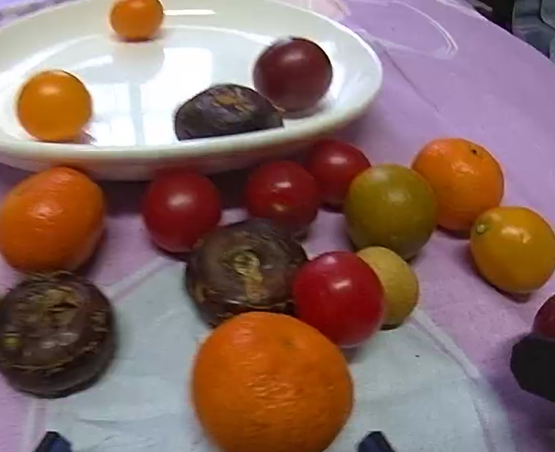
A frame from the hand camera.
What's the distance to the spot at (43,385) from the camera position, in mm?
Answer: 118mm
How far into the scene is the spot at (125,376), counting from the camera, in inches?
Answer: 5.2in
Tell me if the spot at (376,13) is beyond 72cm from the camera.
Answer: No
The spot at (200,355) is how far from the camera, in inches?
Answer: 4.5in
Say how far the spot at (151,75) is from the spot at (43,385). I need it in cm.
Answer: 21.1cm
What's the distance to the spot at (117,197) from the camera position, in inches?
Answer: 7.5in
